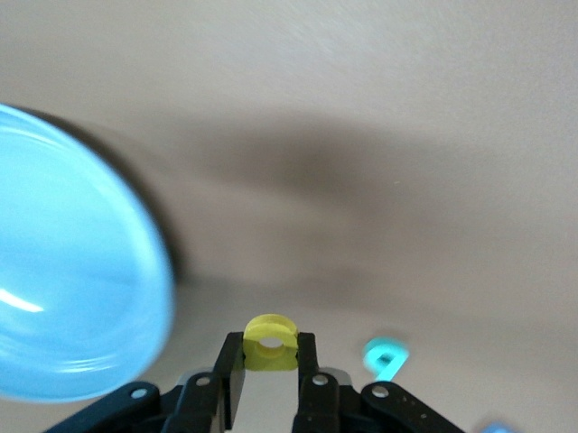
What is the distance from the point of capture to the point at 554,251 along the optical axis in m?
0.20

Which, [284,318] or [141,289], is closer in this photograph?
[284,318]

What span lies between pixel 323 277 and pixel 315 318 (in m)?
0.03

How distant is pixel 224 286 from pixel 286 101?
12.1cm

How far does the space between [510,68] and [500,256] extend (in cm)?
10.5

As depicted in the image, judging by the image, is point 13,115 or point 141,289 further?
point 141,289

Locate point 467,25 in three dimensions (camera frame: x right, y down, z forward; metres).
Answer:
(0.083, -0.092, 0.164)

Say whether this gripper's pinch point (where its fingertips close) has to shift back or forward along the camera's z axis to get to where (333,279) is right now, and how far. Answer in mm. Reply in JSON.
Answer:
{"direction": "forward", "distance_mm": 55}

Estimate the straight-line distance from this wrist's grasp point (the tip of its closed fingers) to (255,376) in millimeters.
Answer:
105

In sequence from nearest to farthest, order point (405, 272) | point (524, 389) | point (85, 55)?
point (85, 55) → point (405, 272) → point (524, 389)

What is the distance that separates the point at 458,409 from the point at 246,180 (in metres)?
0.23

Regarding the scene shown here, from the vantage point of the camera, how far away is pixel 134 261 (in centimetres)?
21.4

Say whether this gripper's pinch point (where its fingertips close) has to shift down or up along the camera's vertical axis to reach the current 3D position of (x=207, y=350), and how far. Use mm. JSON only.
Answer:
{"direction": "down", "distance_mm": 30}

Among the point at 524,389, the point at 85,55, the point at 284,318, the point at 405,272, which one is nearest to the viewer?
the point at 284,318

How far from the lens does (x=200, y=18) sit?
0.17 m

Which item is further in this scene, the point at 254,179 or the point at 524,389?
the point at 524,389

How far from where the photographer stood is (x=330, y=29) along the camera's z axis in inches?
6.64

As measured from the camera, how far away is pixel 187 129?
7.51 inches

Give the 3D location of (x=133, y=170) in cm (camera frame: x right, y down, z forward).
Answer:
(-9.1, -2.9, 20.1)

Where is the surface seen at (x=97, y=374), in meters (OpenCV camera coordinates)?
(-0.132, 0.105, 0.236)

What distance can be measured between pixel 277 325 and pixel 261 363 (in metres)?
0.02

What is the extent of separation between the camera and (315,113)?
18.4 cm

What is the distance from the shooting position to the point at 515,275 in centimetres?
21.1

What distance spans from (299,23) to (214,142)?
0.07 m

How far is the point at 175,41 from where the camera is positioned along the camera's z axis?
6.88 inches

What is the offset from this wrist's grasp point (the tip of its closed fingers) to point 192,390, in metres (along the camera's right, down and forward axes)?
(-0.022, -0.007, -0.052)

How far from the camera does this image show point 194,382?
0.12 m
